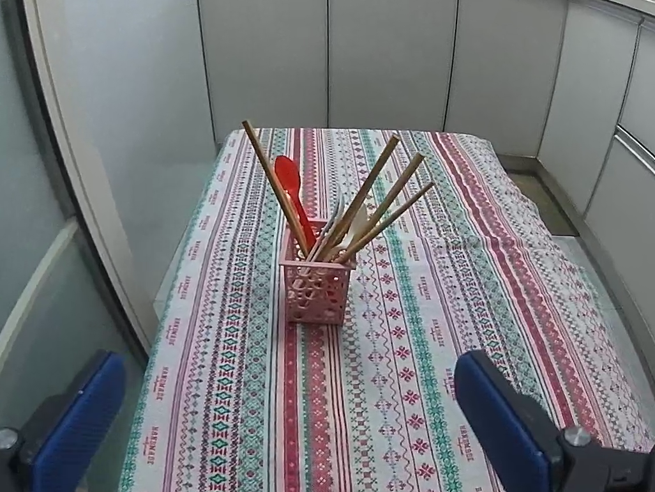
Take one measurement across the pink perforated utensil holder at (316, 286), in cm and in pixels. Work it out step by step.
Real span ≈ 6.4 cm
Edges: (283, 274), (348, 287)
Span in the image = √((348 − 283)² + (287 − 274)²) = 66 px
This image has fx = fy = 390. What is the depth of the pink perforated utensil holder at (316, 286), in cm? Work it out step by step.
Depth = focal length × real span / span in the image = 390 × 6.4 / 66 = 37.8 cm
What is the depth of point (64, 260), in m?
0.369
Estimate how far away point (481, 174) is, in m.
0.602
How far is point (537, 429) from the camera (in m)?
0.071
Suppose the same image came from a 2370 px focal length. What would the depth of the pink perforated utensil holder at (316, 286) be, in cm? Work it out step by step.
Depth = focal length × real span / span in the image = 2370 × 6.4 / 66 = 229.8 cm
